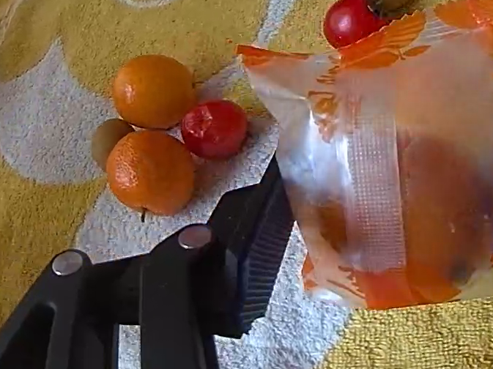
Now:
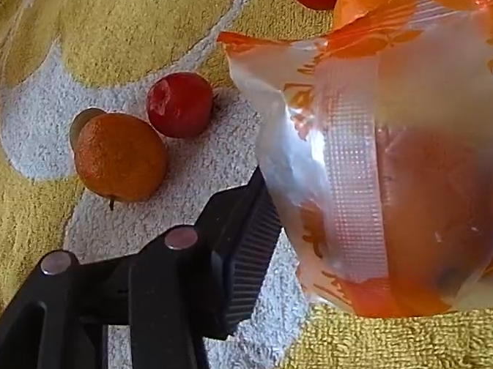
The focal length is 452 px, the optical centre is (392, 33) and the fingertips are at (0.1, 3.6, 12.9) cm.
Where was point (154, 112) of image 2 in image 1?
[192, 134]
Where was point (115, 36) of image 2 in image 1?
[126, 48]
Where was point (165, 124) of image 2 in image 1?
[199, 145]
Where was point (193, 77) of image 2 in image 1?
[229, 105]
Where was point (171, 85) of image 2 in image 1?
[212, 112]
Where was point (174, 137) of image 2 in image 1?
[204, 157]
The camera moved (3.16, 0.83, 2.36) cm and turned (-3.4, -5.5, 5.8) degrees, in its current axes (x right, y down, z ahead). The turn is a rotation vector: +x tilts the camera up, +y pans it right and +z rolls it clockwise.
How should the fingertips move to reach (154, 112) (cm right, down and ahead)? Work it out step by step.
Same point in image 1: (192, 134)
Lens distortion: too large to triangulate
Depth by eye ~ 16.2 cm
Right of the camera ~ -9.6 cm
Down from the camera ~ 3.2 cm
Offset = (right, down, depth) - fingertips = (-9.6, 3.2, 16.2) - (0.1, 3.6, 12.9) = (-9.7, -0.4, 3.3) cm
Between the fingers? no
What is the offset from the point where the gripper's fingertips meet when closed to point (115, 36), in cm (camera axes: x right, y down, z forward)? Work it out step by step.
Same point in image 1: (126, 48)
Lens distortion: too large to triangulate
Depth by eye ~ 25.4 cm
Right of the camera ~ -18.0 cm
Down from the camera ~ 0.2 cm
Offset = (right, down, depth) - fingertips = (-18.0, 0.2, 25.4) - (0.1, 3.6, 12.9) = (-18.1, -3.4, 12.5) cm
Between the fingers? no
